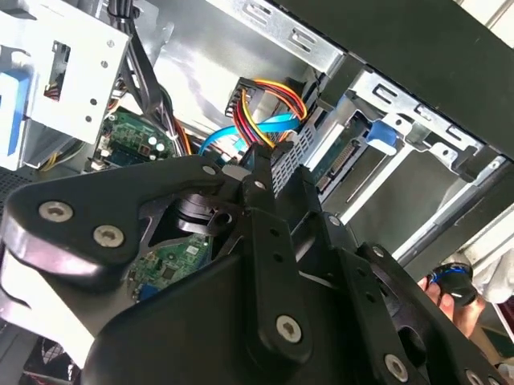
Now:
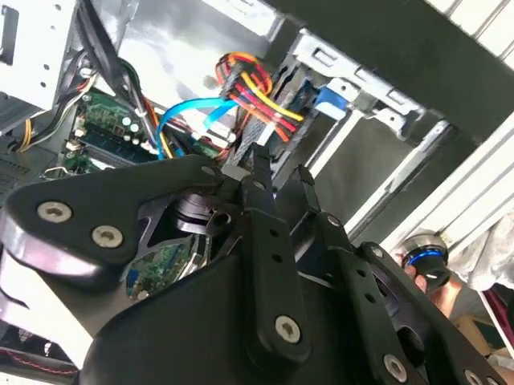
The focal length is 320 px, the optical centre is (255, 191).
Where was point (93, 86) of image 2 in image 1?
[121, 106]
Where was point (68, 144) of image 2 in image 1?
[93, 164]
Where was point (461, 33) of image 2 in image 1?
out of view
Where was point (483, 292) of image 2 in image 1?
[498, 304]
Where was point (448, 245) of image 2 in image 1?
[472, 262]
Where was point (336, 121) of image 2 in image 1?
[385, 155]
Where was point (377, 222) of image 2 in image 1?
[424, 255]
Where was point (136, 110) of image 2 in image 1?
[167, 132]
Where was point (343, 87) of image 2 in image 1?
[398, 121]
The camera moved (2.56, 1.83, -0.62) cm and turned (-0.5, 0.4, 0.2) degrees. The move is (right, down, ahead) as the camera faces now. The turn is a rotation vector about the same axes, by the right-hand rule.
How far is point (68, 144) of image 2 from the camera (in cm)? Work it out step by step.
Same point in image 1: (93, 164)
Lens distortion: small
Corrected for the turn = (93, 164) rotated by (0.5, -0.4, -0.2) degrees = (90, 162)
Parallax in x = 90 - 68 = 22 px
Pixels from centre = 90 - 255 = -165 px
Depth = (focal length * move right - pixels from centre * move ahead) / parallax = (320 * 2.56 - (-165) * (-0.62)) / 22 = (819.2 - 102.3) / 22 = 716.9 / 22 = 32.6 cm
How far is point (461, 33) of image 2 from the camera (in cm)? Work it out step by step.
Same point in image 1: out of view, so can't triangulate
Depth ≈ 14.6 cm
